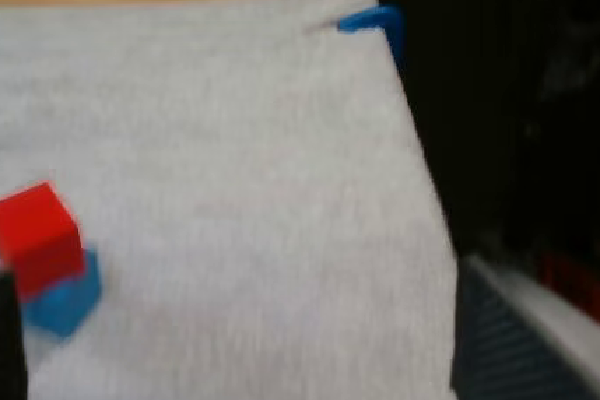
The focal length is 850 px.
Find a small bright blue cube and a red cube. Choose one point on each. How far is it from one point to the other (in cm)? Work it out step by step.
Small bright blue cube: pixel (66, 302), depth ≈ 44.9 cm
Red cube: pixel (35, 237), depth ≈ 41.9 cm
Difference across the image ≈ 4.0 cm
Depth difference = 44.9 - 41.9 = 3.0 cm
Straight-line distance = √(difference across the image² + depth difference²) = √(4.0² + 3.0²) = 5.0 cm
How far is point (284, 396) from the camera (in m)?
0.42
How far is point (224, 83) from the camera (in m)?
0.65
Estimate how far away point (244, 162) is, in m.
0.57
